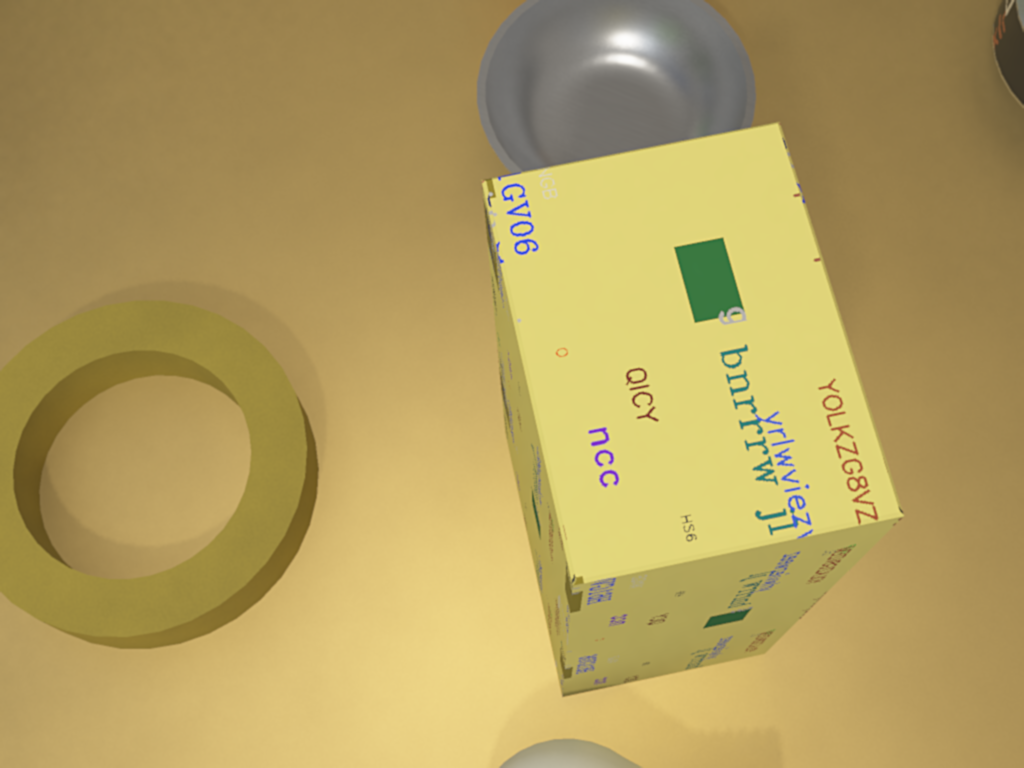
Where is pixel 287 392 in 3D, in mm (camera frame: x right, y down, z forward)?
(-73, 3, 435)

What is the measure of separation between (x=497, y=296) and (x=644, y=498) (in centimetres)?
7.8

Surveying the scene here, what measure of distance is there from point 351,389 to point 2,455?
114mm

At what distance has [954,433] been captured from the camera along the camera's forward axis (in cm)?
45.0

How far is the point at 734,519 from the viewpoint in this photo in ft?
0.85

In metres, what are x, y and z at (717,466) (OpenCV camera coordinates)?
(0.040, 0.016, 0.264)

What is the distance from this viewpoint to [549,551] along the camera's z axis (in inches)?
12.55

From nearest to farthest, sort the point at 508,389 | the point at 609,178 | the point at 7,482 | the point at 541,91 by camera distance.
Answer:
the point at 609,178, the point at 508,389, the point at 7,482, the point at 541,91

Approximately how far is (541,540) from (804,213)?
114 millimetres

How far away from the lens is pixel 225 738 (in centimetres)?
42.2

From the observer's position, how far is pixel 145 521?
44.7 centimetres

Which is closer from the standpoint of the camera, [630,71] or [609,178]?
[609,178]

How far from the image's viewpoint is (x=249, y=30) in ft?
1.68

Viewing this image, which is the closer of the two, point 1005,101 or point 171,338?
point 171,338

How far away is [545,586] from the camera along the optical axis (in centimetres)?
38.1

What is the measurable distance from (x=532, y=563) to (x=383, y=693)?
0.06m

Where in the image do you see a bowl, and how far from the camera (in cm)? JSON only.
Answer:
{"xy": [610, 79], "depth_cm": 49.5}

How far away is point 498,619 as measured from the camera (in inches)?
17.03
